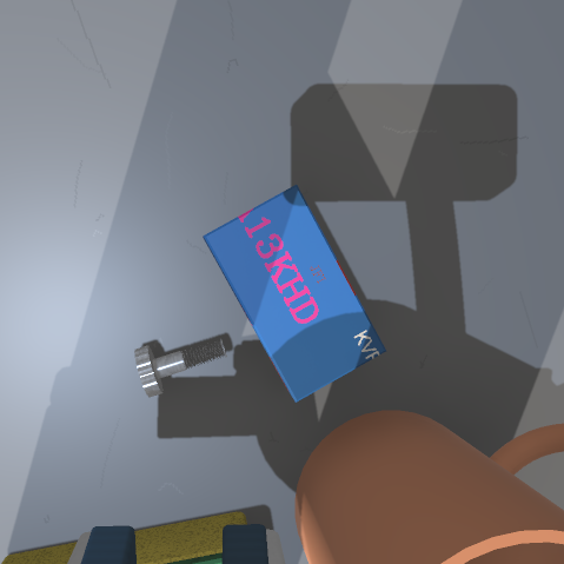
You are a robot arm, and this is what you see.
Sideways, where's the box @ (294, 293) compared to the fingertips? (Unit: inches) The left/right displacement of the box @ (294, 293) relative to the tool tip is 1.3 in right.
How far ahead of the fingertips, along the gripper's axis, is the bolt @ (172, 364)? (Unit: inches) Depth-wise, along the approach, the bolt @ (172, 364) lies in front of the fingers by 4.9 in.
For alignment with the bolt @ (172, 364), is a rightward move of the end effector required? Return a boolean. False
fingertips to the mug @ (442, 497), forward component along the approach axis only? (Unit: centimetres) The forward offset of the mug @ (442, 497) from the gripper's fingertips along the gripper's axis is 5.1 cm.
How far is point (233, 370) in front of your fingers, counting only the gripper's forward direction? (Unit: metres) Counting only the direction the gripper points, point (233, 370) is ahead of the jaw tips by 0.137 m.
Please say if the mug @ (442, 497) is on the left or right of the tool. To line up with the mug @ (442, 497), the gripper must shift right.
